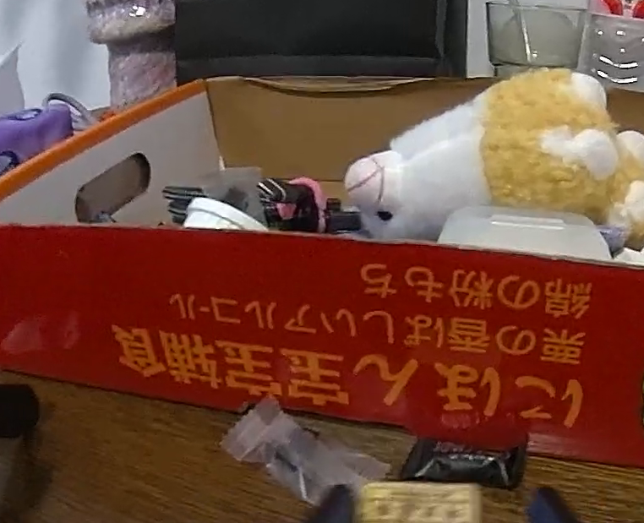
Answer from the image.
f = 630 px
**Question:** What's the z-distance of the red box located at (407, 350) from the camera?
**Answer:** approximately 0.171m

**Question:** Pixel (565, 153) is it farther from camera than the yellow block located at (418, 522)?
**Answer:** yes

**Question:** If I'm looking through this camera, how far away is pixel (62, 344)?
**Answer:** approximately 0.223m

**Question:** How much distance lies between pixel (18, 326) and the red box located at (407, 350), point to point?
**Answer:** approximately 0.156m

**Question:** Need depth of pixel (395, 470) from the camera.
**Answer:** approximately 0.181m

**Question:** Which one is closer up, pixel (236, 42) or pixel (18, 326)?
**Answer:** pixel (18, 326)

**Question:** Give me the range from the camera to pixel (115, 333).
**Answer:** approximately 0.209m

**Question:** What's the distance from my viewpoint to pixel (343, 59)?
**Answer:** approximately 0.513m

